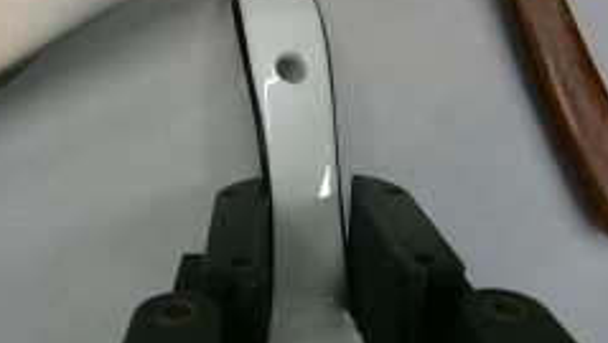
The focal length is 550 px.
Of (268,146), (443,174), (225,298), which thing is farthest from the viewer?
(443,174)

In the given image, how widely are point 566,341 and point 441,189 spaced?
0.06m

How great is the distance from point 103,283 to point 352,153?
0.185 ft

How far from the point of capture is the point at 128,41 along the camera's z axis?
0.350 ft

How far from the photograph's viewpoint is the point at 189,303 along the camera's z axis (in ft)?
0.22

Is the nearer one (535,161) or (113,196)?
(113,196)

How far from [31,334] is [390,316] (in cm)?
6.8

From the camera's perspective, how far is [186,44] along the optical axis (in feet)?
0.36

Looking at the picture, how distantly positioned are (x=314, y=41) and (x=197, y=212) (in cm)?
4.1

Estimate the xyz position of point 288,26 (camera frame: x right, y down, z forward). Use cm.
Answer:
(-0.3, -2.8, 10.9)

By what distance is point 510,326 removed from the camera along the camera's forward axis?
0.07 meters

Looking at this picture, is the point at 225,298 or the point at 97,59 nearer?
the point at 225,298

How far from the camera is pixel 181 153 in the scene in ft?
0.35

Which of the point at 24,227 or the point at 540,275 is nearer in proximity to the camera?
the point at 24,227

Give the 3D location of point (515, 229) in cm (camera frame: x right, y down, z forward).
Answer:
(4.6, 1.3, 12.5)

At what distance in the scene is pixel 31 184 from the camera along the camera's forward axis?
0.331 feet

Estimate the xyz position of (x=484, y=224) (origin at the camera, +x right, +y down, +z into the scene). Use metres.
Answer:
(0.039, 0.012, 0.124)

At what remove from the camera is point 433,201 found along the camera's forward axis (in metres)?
0.12

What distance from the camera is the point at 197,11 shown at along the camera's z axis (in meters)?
0.11

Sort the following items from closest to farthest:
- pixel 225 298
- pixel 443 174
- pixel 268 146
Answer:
1. pixel 225 298
2. pixel 268 146
3. pixel 443 174

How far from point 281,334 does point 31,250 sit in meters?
0.05

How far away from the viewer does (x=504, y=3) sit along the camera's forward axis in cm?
12.7
